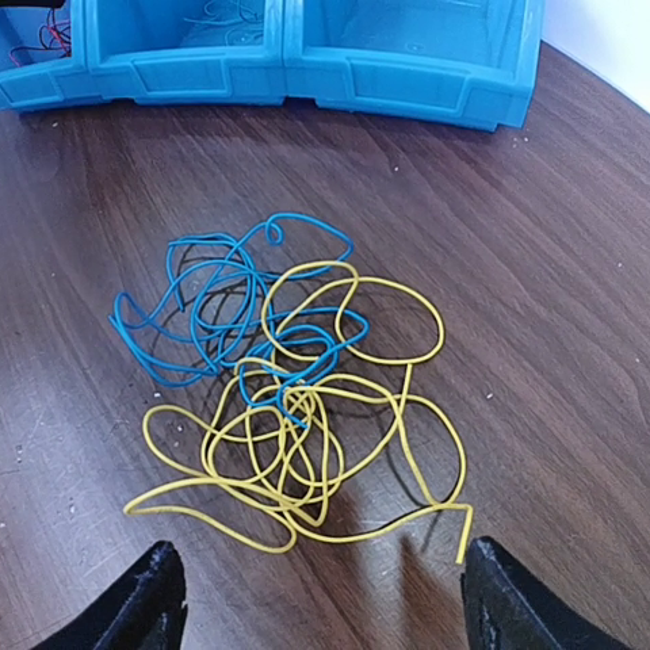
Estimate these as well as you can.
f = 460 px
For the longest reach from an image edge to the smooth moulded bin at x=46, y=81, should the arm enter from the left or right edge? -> Right.
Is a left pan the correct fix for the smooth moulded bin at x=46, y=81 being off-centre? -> Yes.
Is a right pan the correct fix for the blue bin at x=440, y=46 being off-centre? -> Yes.
